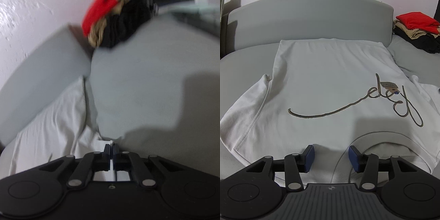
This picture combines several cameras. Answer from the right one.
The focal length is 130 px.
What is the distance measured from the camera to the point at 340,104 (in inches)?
9.48

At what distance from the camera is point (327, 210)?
0.04 m

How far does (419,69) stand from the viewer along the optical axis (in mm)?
351

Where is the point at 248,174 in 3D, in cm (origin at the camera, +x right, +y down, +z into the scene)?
(-5.0, 3.9, 5.8)

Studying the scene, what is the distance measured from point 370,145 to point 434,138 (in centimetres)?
15.5

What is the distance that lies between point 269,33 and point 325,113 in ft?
1.74

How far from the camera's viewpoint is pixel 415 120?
0.22 m

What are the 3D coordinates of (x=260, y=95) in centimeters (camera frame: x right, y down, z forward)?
(-15.1, -3.4, 24.7)

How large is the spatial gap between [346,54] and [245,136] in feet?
1.25

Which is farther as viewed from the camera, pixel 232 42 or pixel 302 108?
pixel 232 42

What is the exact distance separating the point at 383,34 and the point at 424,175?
62.4 cm

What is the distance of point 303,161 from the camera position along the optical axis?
9.4cm

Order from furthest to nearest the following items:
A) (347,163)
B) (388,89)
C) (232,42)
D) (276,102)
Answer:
(232,42)
(388,89)
(276,102)
(347,163)

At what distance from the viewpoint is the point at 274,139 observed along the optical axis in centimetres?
18.2

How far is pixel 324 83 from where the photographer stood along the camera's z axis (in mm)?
288

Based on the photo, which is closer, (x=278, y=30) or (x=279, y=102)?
(x=279, y=102)

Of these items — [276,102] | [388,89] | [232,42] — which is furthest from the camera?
[232,42]

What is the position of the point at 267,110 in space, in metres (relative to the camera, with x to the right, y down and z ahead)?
(-0.118, -0.001, 0.222)

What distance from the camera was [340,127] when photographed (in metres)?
0.20

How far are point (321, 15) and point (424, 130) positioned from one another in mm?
566

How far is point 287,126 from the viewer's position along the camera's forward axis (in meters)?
0.20

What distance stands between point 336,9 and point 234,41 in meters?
0.55
